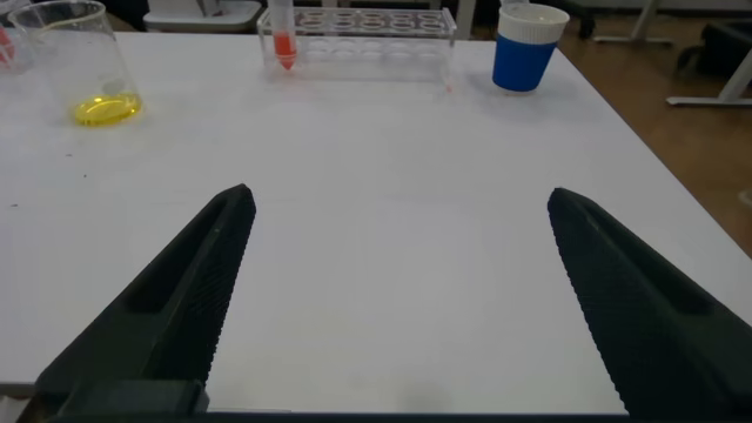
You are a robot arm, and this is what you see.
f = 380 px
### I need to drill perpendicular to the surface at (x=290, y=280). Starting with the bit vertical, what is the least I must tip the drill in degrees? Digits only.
0

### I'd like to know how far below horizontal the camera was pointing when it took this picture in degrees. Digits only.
44

